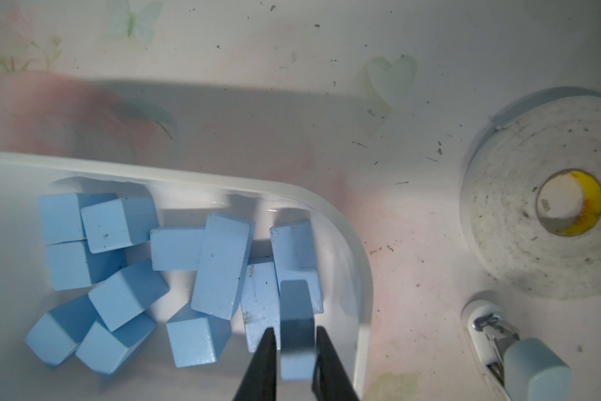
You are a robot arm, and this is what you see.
Question: What is the distance that the fingertips are from the blue cube at pixel (198, 331)? A rough figure will do.
Answer: 3 inches

Question: You're trying to reach the block at pixel (227, 238). Move left or right?
Answer: left

